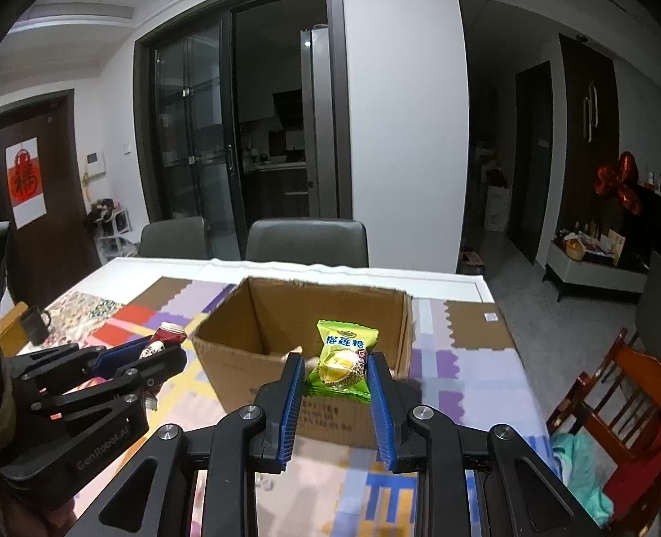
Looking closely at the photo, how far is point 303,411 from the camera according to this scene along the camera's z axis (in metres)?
0.27

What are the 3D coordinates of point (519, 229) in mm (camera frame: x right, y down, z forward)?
(2175, -485, 2650)

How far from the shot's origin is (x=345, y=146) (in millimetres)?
1304

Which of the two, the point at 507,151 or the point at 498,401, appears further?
the point at 507,151

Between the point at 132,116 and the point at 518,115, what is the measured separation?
3.78 m

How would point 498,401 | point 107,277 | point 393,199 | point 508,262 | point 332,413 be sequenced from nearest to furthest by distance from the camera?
point 332,413 → point 498,401 → point 107,277 → point 393,199 → point 508,262

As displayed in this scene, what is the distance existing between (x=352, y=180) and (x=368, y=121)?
32.5 cm

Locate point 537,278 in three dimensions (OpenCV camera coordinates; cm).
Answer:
(189.4, 6.0, 202.1)

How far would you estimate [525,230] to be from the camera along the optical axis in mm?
2479

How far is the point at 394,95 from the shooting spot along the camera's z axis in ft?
3.70

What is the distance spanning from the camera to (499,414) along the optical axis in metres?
0.30

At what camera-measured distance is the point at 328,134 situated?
141.7cm

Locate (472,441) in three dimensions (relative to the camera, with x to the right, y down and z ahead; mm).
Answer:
(41, 49, 61)

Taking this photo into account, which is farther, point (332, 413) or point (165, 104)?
point (165, 104)

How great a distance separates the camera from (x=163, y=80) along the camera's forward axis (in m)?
1.38

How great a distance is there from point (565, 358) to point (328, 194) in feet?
5.88

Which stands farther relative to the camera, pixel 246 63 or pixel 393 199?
pixel 246 63

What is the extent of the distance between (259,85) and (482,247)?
3441 millimetres

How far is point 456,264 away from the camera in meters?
1.44

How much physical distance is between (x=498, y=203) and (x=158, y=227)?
348.1 centimetres

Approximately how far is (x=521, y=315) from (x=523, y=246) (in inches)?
53.09

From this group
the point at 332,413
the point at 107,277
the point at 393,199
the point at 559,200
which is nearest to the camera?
the point at 332,413

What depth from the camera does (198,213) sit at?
1801 millimetres
